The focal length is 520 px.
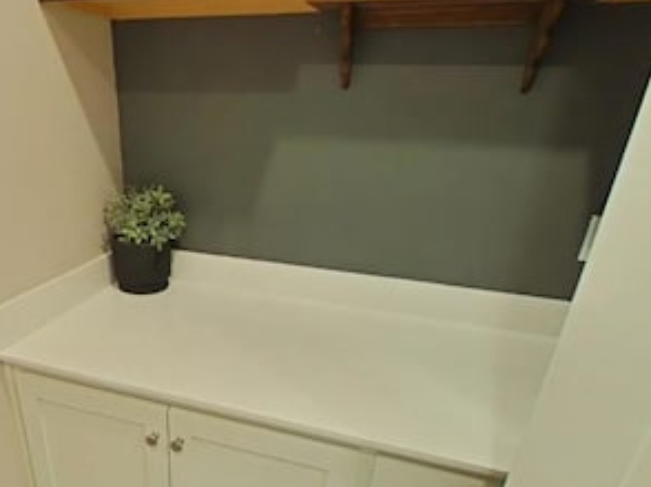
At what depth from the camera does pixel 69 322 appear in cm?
120

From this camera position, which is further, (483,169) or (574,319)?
(483,169)

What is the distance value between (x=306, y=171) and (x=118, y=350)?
67 cm

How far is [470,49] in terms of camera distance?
4.30 feet

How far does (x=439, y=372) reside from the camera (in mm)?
1165

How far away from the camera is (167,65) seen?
55.7 inches

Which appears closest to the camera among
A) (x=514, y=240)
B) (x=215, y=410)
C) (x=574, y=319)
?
(x=574, y=319)

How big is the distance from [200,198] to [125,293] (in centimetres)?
35

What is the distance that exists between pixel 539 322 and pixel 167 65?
1149 mm

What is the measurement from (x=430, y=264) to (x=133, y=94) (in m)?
0.92

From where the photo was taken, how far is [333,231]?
4.71 feet

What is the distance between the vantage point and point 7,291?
3.45 feet

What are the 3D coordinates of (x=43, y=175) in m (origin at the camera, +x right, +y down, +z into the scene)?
(-0.67, -0.16, 1.15)

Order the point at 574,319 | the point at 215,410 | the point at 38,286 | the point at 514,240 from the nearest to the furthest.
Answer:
the point at 574,319 < the point at 215,410 < the point at 38,286 < the point at 514,240

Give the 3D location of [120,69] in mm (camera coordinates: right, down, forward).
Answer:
(-577, -463, 1428)

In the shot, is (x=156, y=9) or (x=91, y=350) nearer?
(x=91, y=350)

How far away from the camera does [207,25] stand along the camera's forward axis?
1.38 meters

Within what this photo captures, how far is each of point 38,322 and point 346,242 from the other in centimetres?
82

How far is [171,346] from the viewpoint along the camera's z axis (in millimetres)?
1147

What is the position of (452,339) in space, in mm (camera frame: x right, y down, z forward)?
(291, 251, 1333)

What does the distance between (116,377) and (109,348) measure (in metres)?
0.13

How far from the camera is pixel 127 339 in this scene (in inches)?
45.3

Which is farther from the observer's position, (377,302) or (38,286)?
(377,302)
